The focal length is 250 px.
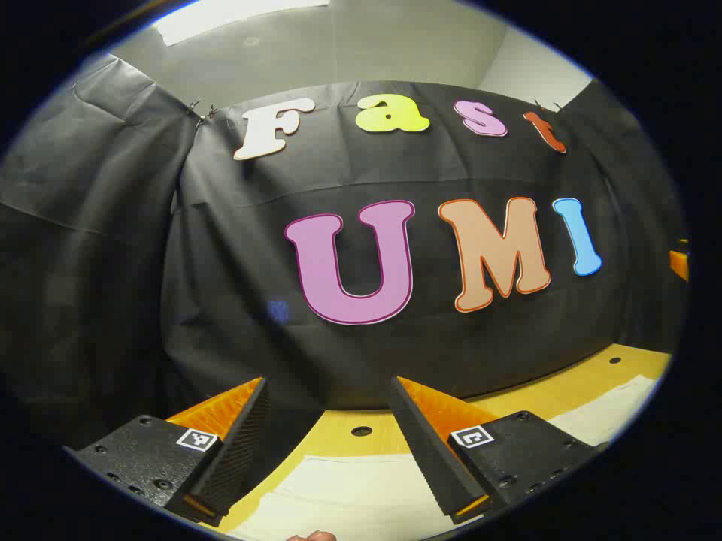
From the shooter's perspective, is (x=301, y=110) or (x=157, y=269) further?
(x=301, y=110)

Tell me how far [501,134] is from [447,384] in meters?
0.926

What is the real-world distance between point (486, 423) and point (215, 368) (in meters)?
0.725

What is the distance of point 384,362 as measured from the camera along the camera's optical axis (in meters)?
0.566

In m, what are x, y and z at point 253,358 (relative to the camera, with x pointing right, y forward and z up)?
(-0.290, 0.576, -0.280)

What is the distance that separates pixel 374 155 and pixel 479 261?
43.4 cm

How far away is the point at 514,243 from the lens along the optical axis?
1.734 ft

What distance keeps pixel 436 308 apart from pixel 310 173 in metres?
0.525

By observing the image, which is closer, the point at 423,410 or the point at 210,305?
the point at 423,410

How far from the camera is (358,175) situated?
60.9 cm

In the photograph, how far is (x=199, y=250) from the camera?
583 mm

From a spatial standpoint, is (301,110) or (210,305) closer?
(210,305)

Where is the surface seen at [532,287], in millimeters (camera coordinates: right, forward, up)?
(456, 519, -46)

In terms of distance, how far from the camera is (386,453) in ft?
1.211

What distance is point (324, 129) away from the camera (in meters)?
0.651

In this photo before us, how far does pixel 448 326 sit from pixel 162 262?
84.8 centimetres

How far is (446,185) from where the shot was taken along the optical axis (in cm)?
58.2

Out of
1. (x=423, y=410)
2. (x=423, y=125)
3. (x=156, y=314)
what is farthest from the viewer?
(x=423, y=125)

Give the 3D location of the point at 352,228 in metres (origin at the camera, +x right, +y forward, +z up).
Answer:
(-0.020, 0.578, 0.115)

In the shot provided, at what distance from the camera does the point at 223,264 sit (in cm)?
58.9

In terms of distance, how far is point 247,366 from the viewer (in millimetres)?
572

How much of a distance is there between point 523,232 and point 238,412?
691 millimetres

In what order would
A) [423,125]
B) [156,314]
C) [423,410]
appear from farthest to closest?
[423,125], [156,314], [423,410]
